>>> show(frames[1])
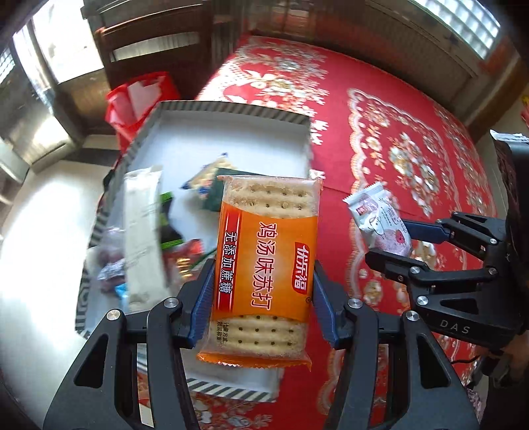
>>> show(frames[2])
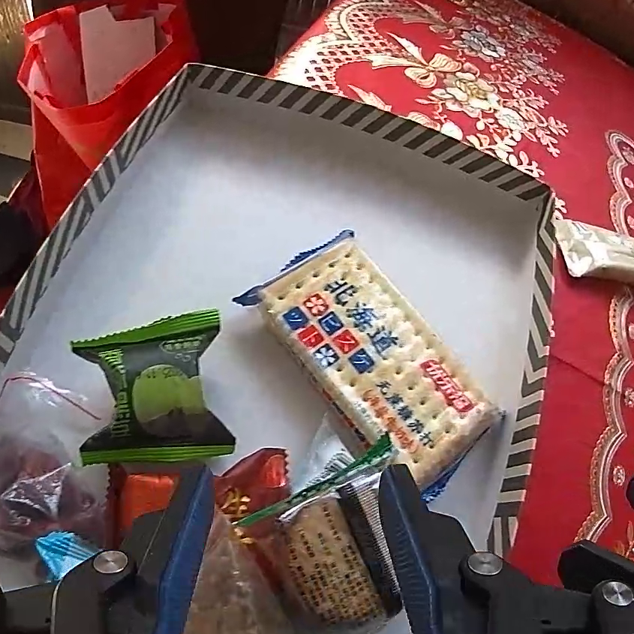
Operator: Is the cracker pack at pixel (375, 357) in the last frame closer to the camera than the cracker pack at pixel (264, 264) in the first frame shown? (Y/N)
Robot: N.
